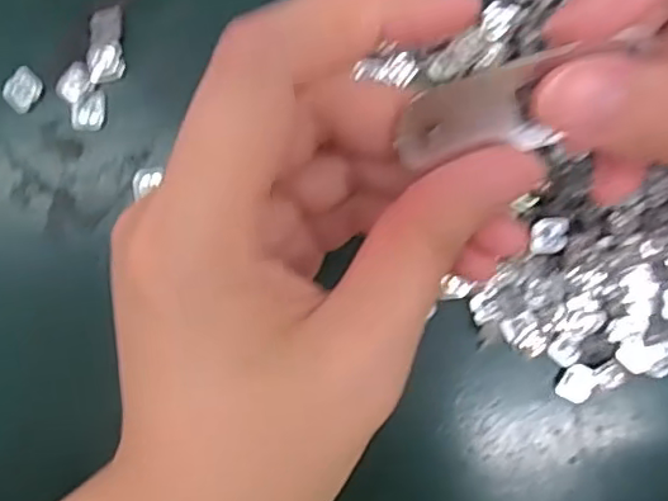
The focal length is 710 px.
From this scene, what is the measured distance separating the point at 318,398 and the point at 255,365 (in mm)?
16

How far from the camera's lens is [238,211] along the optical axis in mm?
125

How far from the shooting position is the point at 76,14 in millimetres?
220

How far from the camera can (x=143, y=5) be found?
0.731 feet

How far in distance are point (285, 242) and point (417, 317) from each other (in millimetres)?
35

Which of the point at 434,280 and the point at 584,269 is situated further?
the point at 584,269

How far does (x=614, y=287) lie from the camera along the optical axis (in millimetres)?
240

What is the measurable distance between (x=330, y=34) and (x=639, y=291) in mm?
161

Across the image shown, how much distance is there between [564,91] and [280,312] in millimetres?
68

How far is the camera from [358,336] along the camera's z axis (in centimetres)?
13.9

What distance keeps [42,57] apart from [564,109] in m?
0.161

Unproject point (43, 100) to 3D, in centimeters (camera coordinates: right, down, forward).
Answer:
(-9.4, -4.8, 22.2)

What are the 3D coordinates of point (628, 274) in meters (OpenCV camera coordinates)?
(0.093, 0.008, 0.240)

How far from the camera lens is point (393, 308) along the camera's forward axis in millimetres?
143

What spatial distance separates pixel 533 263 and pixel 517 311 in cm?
1.7

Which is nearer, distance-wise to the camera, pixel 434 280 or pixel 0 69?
pixel 434 280

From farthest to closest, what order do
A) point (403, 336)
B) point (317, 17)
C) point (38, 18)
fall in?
point (38, 18) > point (403, 336) > point (317, 17)

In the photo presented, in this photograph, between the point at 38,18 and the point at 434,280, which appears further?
the point at 38,18

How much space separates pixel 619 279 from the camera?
0.240 metres

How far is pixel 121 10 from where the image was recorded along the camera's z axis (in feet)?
0.728

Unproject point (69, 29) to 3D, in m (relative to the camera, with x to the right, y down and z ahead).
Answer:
(-0.085, -0.070, 0.221)

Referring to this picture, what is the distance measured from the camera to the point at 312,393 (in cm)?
13.7

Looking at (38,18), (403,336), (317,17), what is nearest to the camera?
(317,17)
